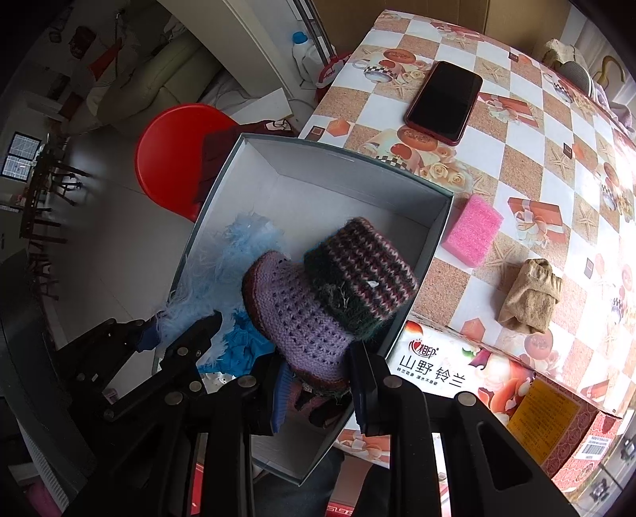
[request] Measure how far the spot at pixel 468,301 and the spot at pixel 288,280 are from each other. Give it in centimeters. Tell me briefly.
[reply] Close to 22.1 cm.
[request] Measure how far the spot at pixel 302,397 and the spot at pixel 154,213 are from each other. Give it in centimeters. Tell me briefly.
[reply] Close to 138.7 cm.
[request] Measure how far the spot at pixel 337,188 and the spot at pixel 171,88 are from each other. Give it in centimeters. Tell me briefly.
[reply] Close to 110.3 cm.
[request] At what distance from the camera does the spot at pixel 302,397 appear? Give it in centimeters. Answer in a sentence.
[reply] It's roughly 22.4 cm from the lens.
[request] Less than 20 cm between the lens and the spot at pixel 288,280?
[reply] yep
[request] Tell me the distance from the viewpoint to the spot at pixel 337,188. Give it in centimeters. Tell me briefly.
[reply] About 26.4 cm from the camera.
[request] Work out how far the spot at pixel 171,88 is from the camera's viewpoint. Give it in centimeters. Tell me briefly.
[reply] Close to 71.7 cm.
